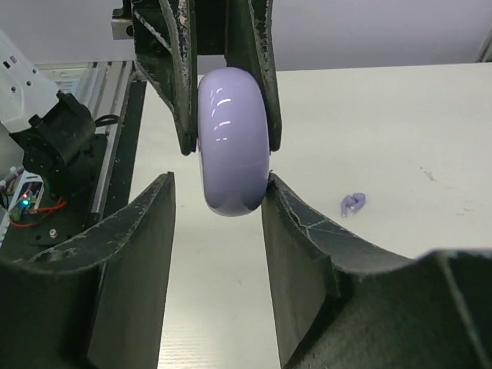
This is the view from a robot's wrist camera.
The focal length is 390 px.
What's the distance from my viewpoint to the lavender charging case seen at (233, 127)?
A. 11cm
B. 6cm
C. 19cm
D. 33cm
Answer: A.
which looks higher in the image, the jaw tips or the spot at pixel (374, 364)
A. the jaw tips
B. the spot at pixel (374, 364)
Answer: A.
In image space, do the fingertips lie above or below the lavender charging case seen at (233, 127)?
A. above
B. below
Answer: B.
